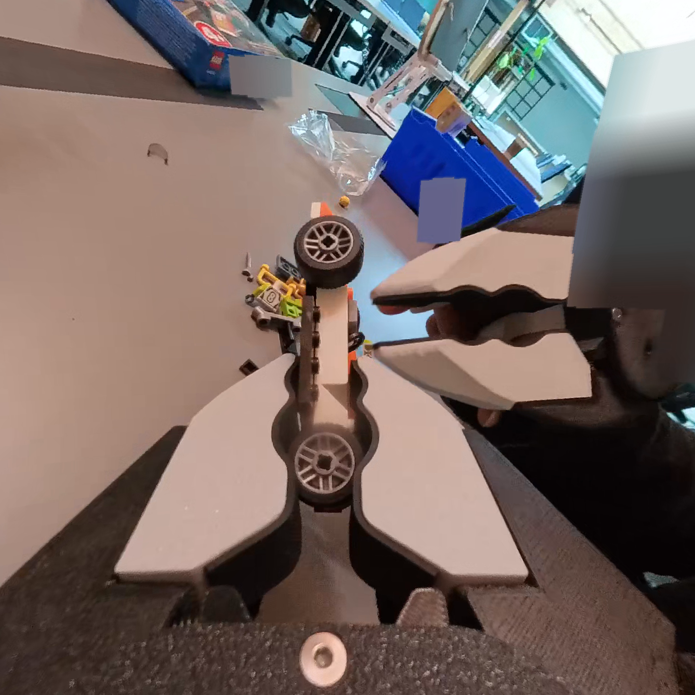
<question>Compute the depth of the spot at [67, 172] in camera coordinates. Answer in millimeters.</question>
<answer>The depth of the spot at [67, 172] is 236 mm.</answer>
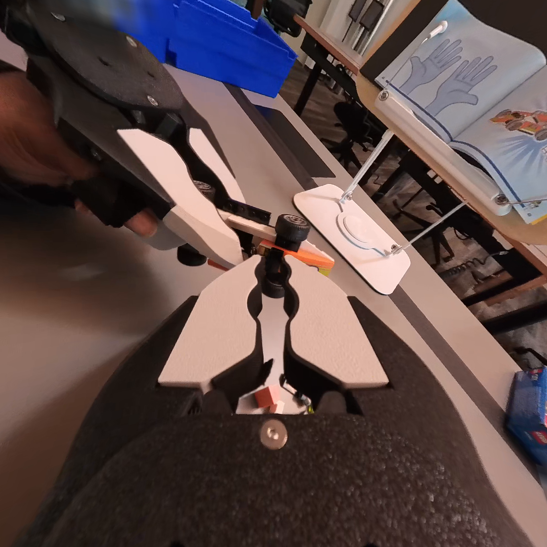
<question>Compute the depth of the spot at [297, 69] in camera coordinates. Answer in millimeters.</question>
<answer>The depth of the spot at [297, 69] is 4102 mm.</answer>
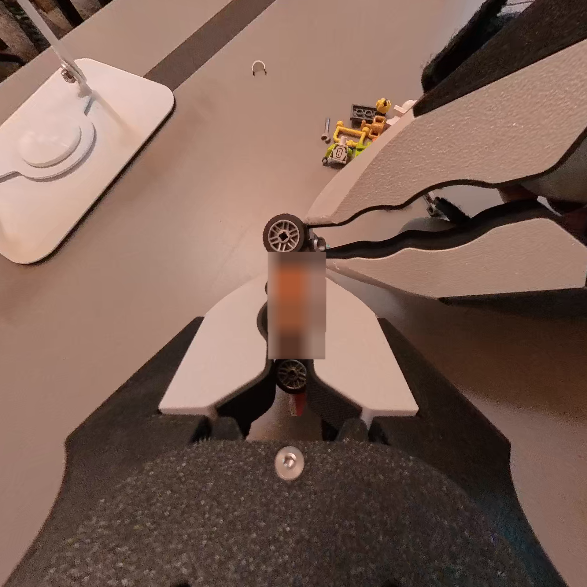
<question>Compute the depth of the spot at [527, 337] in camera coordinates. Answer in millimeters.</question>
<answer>The depth of the spot at [527, 337] is 166 mm.</answer>
